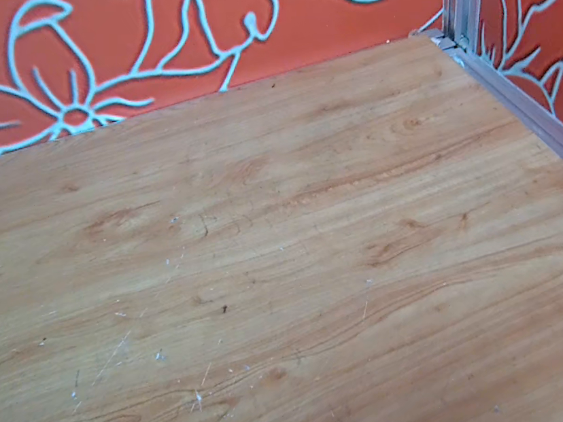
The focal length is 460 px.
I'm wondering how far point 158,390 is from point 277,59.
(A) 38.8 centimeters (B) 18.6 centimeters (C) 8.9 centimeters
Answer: A
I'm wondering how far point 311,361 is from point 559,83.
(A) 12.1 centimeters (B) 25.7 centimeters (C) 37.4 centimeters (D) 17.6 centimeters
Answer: C
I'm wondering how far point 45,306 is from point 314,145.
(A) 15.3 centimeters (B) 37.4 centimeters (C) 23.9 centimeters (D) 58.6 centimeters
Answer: C
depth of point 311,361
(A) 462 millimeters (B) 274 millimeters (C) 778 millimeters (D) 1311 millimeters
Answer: B
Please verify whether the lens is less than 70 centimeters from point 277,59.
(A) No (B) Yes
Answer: B
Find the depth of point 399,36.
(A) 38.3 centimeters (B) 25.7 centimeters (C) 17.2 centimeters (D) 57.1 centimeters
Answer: D
